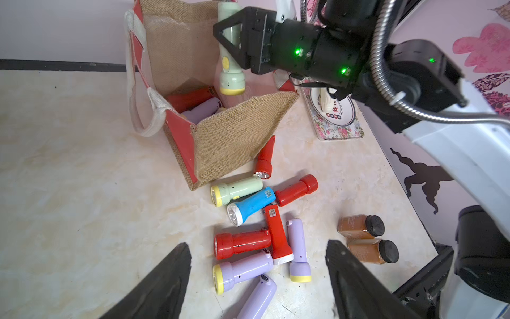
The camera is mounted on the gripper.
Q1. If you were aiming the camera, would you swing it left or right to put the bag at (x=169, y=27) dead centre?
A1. left

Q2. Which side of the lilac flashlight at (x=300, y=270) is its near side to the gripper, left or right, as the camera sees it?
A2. left

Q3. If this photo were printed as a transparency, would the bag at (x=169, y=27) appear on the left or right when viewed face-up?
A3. left

